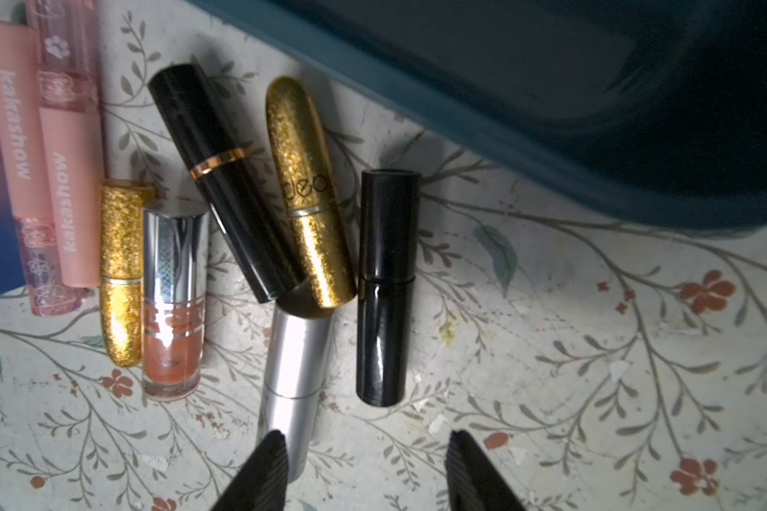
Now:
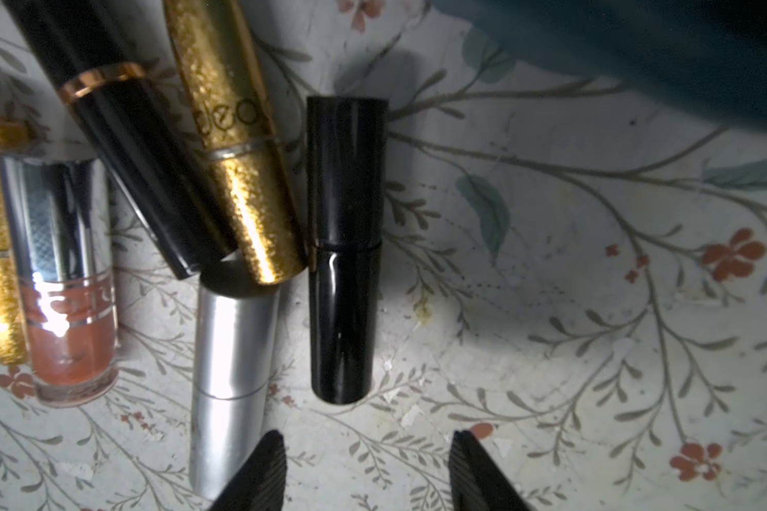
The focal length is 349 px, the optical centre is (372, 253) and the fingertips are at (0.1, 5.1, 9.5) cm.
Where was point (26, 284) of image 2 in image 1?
[149, 304]
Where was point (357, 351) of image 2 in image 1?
[393, 366]
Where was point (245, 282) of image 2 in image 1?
[310, 306]
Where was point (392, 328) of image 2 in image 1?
[421, 347]
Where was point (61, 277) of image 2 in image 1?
[174, 299]
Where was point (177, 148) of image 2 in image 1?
[264, 205]
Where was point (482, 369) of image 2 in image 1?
[498, 384]
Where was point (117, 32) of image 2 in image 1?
[229, 126]
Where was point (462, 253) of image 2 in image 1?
[479, 286]
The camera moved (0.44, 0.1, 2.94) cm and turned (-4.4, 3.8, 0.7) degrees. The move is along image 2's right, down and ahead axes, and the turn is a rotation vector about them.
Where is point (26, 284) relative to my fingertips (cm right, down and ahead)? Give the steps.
Match in image 1: (149, 304)
Lens distortion: small
Without the rotation = (149, 304) rotated by (4.4, -3.8, -0.7) degrees = (118, 282)
Parallax in x = 118 − 26 = 92 px
Pixels from centre = 118 − 372 = -254 px
Depth = (focal length × move right − pixels from centre × move ahead) ÷ parallax = (349 × 0.44 − (-254) × 2.94) ÷ 92 = (153.56 − (-746.76)) ÷ 92 = 900.32 ÷ 92 = 9.8 cm
Right of the camera = (x − centre x) × depth ÷ focal length = (26 − 372) × 9.8 ÷ 349 = -9.7 cm
Down from the camera = (y − centre y) × depth ÷ focal length = (284 − 253) × 9.8 ÷ 349 = 0.9 cm
Offset = (right, down, depth) − fingertips = (-9.7, 0.9, 9.8) − (0.1, 5.1, 9.5) = (-9.8, -4.2, 0.3) cm
Would closing now pinch that exact spot? no
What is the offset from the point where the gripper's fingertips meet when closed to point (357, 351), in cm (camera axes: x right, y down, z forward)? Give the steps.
Match in image 1: (393, 366)
Lens distortion: small, but non-square pixels can throw off triangulation
Depth by eye ≈ 10.1 cm
Right of the camera ≈ -0.4 cm
Down from the camera ≈ 2.6 cm
Offset = (right, down, depth) − fingertips = (-0.4, 2.6, 10.1) − (0.1, 5.1, 9.5) = (-0.5, -2.5, 0.6) cm
Would closing now pinch that exact spot? no
